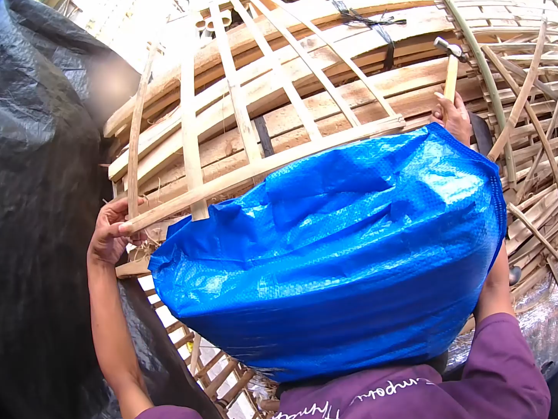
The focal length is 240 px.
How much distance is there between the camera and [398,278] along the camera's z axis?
0.211 meters

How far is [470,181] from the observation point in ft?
0.603

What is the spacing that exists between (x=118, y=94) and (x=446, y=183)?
881 millimetres

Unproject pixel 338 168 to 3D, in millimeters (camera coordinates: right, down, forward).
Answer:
(74, -51, 288)

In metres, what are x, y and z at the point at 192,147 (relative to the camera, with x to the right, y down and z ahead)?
(-0.134, -0.093, 0.336)

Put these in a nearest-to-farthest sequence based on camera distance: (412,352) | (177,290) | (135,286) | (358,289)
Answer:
(358,289)
(412,352)
(177,290)
(135,286)

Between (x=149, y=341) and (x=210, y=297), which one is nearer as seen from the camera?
(x=210, y=297)

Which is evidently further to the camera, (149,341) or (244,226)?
(149,341)

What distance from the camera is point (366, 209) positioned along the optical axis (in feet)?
0.863

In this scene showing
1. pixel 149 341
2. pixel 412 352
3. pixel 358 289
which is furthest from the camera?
pixel 149 341

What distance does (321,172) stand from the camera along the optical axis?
0.299 meters

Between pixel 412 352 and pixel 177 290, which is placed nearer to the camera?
pixel 412 352

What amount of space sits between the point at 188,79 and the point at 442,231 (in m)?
0.436

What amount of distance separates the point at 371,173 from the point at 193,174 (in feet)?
0.811

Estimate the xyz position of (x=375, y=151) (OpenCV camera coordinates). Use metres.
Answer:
(0.115, -0.069, 0.262)

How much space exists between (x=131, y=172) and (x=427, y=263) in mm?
424

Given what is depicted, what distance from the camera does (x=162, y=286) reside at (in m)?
0.355

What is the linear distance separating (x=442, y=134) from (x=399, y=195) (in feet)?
0.334

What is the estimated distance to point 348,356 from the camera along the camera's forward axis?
0.978ft

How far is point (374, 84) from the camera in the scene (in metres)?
0.378

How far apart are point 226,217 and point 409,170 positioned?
9.97 inches

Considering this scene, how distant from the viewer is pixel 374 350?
0.922 ft

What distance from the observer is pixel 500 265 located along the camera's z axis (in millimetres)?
228
